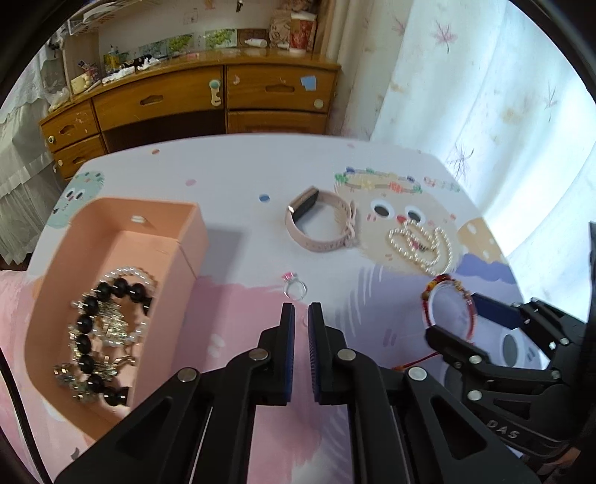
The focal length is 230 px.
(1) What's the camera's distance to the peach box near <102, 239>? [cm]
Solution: Roughly 16.5 centimetres.
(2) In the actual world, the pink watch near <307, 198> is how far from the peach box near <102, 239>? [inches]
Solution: Roughly 8.2 inches.
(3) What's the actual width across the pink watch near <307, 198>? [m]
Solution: Roughly 0.062 metres.
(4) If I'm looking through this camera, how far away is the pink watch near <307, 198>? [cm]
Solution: Roughly 20.2 centimetres.
